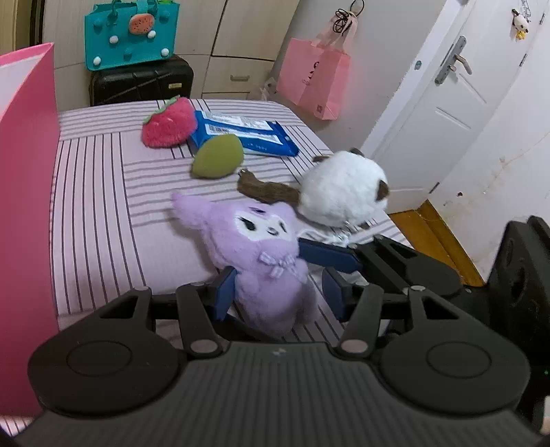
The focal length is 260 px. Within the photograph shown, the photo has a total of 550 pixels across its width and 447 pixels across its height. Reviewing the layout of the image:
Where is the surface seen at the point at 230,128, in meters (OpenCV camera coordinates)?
(-0.055, -0.097, 0.283)

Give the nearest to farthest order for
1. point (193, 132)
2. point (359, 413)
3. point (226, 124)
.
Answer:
point (359, 413) → point (193, 132) → point (226, 124)

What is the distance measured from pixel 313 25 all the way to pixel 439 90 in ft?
1.912

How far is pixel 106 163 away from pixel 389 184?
119.4cm

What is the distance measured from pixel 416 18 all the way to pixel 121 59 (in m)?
0.921

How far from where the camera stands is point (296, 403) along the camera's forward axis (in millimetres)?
39

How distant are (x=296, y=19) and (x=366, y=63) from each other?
49.4 cm

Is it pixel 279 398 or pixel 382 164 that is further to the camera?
pixel 382 164

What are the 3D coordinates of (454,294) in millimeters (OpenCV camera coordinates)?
(110, 51, 127)

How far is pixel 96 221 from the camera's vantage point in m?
0.169

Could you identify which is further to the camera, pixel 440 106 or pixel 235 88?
pixel 235 88

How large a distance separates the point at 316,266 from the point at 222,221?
9.7 centimetres

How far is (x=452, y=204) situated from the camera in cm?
142.6

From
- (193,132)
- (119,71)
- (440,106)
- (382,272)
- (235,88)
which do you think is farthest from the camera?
(235,88)

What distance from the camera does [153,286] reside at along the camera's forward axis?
15.7 centimetres

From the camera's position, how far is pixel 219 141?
23.1cm

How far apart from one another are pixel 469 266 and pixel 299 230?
1.693 m

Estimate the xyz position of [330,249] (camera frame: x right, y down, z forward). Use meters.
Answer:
(0.039, 0.028, 0.187)

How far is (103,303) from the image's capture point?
0.133 m

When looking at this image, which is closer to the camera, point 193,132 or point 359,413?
point 359,413

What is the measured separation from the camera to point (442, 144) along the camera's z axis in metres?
1.073

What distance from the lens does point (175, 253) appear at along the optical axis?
18.0cm

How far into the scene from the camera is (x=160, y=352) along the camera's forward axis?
2.02 inches
